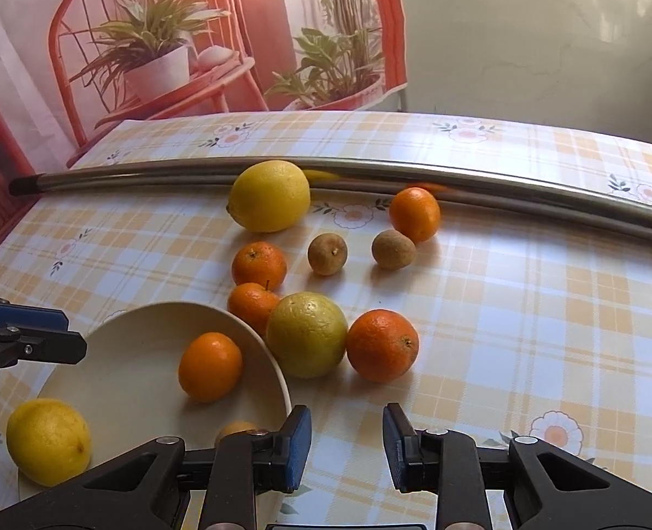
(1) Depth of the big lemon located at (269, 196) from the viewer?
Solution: around 29.7 cm
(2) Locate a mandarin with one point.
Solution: (210, 366)
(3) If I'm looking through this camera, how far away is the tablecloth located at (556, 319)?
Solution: around 22.4 cm
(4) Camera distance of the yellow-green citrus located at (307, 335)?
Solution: around 20.9 cm
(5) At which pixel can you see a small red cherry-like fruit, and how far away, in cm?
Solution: not in frame
